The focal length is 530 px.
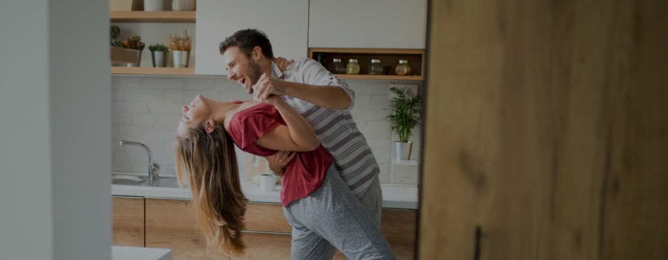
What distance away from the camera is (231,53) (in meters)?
2.10

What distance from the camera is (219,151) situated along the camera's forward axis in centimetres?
210

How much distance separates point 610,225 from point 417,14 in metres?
2.35

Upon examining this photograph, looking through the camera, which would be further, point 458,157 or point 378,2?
point 378,2

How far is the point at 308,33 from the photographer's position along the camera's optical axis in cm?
293

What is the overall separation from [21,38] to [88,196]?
28 cm

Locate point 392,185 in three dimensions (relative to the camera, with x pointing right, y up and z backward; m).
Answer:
(0.38, -0.35, -3.41)

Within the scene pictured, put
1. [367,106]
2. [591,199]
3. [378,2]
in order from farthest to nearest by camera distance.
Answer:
[367,106], [378,2], [591,199]

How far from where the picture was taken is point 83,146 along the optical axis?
0.88 m

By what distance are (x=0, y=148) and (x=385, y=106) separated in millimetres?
2727

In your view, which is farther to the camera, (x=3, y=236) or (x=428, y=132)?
(x=3, y=236)

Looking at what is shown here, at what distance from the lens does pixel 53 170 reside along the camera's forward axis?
0.82 meters

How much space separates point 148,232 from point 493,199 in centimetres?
270

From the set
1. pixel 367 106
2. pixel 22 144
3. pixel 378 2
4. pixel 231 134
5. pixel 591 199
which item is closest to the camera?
pixel 591 199

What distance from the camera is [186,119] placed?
2123 millimetres

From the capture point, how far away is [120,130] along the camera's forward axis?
3.70 meters

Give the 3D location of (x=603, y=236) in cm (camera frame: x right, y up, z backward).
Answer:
(33, -13, -64)

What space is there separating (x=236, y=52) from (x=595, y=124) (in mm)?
1638

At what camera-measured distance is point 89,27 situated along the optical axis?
88 cm

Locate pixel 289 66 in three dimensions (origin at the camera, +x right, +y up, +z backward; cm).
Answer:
(-18, 26, -214)

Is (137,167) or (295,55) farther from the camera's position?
(137,167)

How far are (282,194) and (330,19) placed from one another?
1.26 metres

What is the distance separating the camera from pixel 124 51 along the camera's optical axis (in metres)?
0.89
